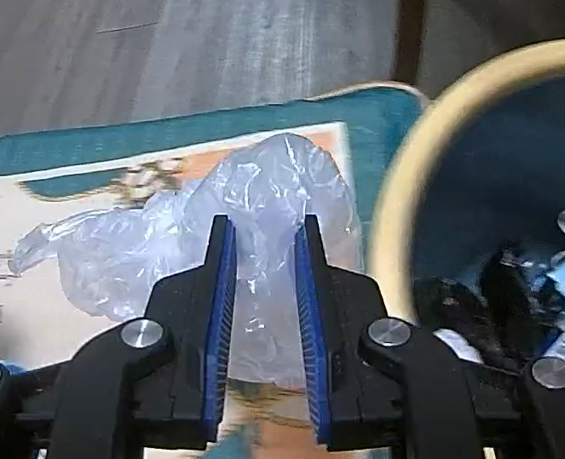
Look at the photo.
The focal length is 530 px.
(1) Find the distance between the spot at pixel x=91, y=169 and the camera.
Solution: roughly 35.0 centimetres
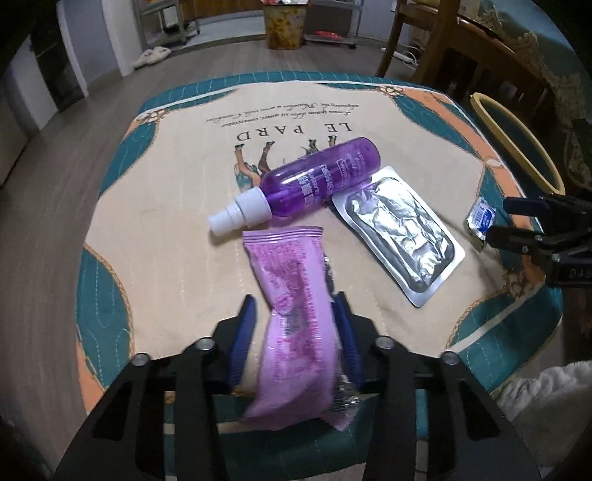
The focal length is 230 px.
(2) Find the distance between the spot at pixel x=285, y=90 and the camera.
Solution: roughly 22.8 centimetres
